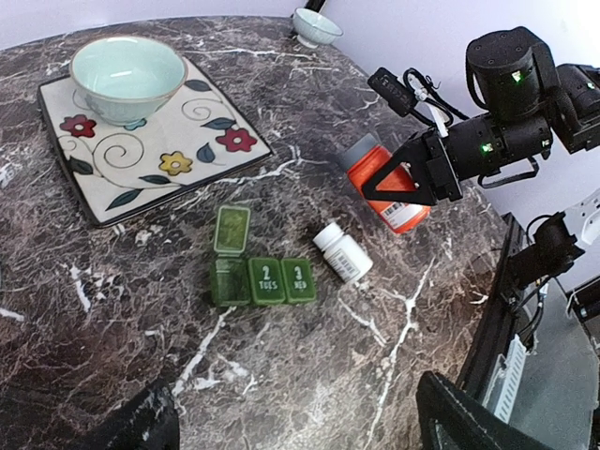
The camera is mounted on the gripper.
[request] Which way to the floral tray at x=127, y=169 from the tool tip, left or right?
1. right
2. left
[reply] 2
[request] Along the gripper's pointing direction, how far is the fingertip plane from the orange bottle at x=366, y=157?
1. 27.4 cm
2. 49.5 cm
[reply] 1
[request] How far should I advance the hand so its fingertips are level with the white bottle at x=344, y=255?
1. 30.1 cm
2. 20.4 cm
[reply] 2
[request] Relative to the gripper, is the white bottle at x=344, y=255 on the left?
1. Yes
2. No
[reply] 2
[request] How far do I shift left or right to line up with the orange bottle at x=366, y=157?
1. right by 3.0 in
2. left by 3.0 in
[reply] 1
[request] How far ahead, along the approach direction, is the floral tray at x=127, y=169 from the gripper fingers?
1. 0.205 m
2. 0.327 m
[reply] 1
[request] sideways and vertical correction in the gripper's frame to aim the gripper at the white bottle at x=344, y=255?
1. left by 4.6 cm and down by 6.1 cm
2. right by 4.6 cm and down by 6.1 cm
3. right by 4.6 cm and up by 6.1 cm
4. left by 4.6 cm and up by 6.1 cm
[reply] 2
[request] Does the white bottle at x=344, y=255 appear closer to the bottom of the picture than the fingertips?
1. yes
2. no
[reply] 2
